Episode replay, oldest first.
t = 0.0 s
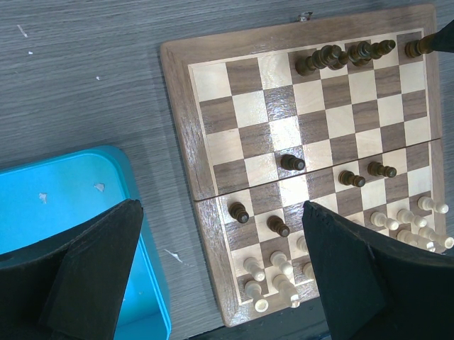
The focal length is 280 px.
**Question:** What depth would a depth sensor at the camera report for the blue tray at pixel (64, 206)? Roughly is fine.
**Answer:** 256 mm

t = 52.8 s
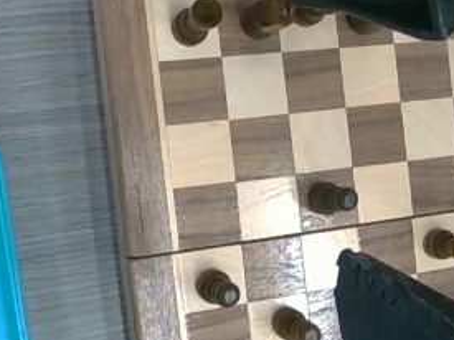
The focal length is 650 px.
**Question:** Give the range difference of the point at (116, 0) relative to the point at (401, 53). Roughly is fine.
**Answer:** -45 mm

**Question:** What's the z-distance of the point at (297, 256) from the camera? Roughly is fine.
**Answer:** 318 mm

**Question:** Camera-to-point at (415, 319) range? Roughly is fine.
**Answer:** 108 mm

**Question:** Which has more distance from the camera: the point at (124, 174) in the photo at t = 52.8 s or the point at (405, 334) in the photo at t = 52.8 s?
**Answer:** the point at (124, 174) in the photo at t = 52.8 s

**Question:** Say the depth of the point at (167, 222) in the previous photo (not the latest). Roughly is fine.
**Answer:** 283 mm

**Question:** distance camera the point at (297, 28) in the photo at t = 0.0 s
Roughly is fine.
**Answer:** 258 mm

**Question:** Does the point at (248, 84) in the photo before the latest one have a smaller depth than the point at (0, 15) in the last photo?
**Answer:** yes

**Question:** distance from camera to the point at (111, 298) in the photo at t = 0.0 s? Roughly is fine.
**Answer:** 109 mm

